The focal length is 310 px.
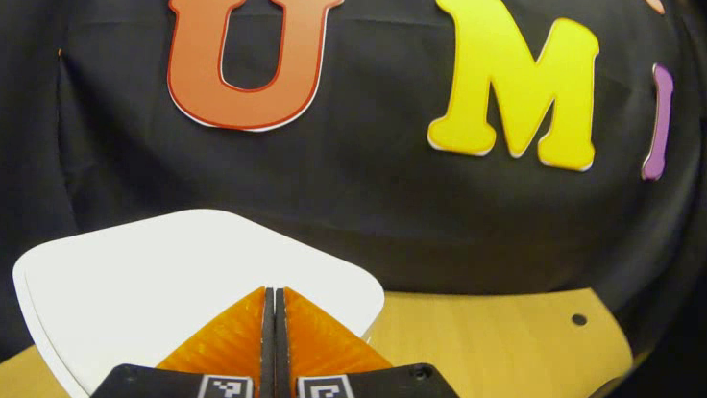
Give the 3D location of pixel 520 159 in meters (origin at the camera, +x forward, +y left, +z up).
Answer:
(0.445, -0.275, 0.063)

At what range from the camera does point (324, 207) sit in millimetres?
491

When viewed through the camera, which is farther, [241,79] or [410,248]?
[410,248]

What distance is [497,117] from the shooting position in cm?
42.3

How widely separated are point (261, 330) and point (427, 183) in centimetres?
40.6

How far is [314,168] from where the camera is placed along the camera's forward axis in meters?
0.47

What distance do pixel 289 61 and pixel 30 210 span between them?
632 mm

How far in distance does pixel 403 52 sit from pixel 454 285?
1.561 ft

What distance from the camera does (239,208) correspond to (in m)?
0.49

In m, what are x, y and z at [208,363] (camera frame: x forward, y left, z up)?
(0.072, 0.038, -0.057)

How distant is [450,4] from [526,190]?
0.35 m

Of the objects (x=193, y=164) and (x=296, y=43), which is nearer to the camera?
(x=296, y=43)

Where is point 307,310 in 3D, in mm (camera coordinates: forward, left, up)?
(117, 16, -52)

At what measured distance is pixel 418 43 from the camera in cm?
39.3

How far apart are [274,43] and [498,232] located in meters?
0.51

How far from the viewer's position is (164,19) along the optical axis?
1.240 ft

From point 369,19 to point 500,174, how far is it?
1.100ft

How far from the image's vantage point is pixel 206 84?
1.376 ft

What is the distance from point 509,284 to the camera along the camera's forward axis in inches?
22.30

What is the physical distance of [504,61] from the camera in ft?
1.28
